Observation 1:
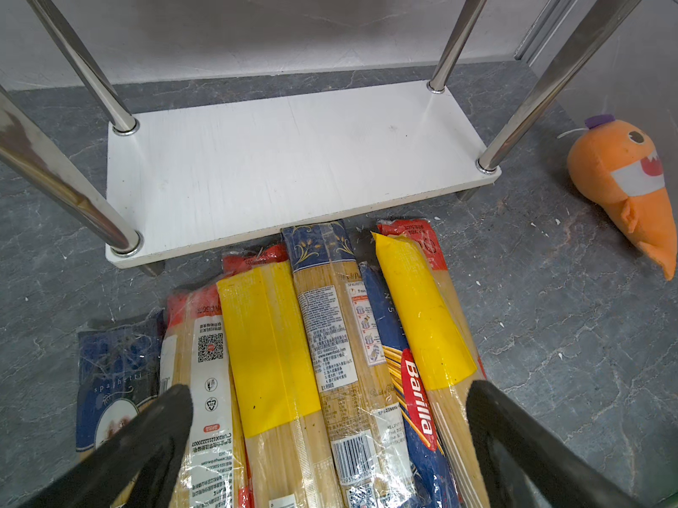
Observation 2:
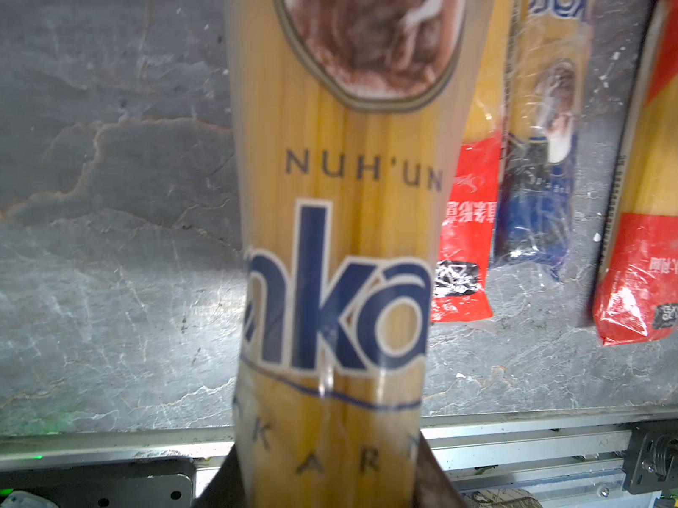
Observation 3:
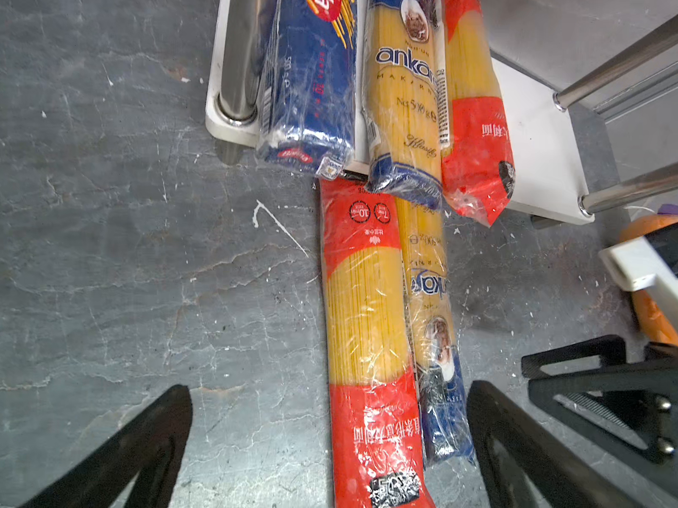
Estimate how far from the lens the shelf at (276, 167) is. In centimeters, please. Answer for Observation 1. The camera is 35.7 centimeters from the shelf at (276, 167).
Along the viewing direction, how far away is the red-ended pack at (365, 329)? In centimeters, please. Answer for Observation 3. The depth is 25.3 centimeters.
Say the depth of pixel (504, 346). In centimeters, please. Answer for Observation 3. Close to 36.7 centimeters.
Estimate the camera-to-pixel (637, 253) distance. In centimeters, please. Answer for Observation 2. Pixel (637, 253) sits about 22.6 centimeters away.
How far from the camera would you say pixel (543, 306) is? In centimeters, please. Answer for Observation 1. About 40.6 centimeters from the camera.
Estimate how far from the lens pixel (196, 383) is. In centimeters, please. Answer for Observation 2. About 18.4 centimeters.
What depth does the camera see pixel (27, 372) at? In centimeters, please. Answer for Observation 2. Maybe 15.9 centimeters.
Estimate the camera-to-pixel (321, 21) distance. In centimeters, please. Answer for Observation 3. Pixel (321, 21) sits about 19.4 centimeters away.
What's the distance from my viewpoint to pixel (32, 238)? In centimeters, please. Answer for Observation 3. Roughly 19.1 centimeters.
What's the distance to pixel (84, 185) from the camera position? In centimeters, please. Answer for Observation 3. Around 20.9 centimeters.
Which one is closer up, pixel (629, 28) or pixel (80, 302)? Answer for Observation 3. The nearer one is pixel (80, 302).
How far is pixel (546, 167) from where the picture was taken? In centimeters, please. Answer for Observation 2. 17.4 centimeters, roughly.
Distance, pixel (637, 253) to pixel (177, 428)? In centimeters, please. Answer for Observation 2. Close to 35.3 centimeters.
